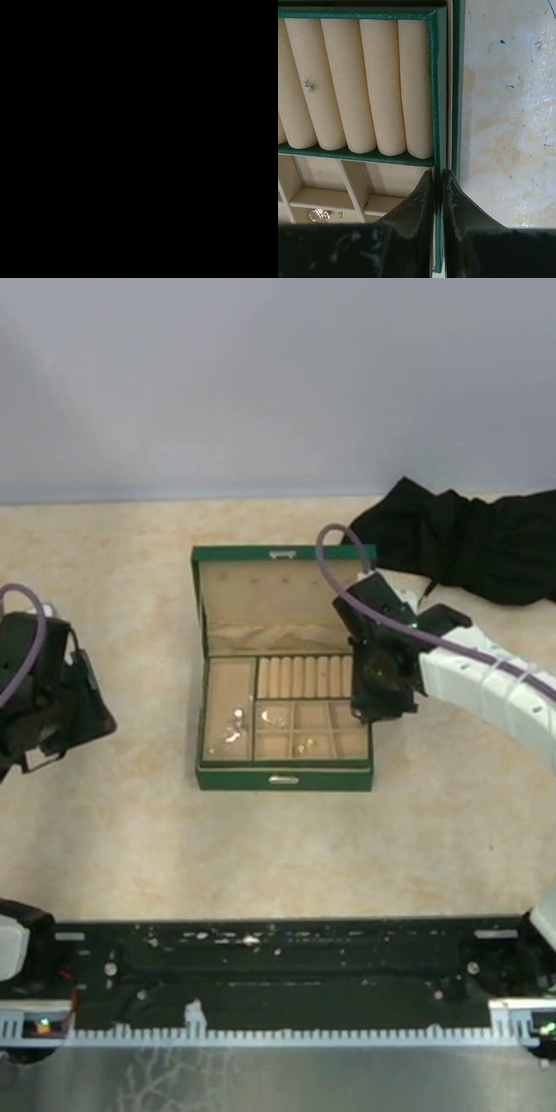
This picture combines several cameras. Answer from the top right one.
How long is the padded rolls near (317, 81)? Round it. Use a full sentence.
The object referred to as the padded rolls near (317, 81) is roughly 0.06 m long.

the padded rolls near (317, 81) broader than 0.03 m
no

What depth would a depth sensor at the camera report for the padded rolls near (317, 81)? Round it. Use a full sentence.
From the lens, the padded rolls near (317, 81) is about 0.11 m away.

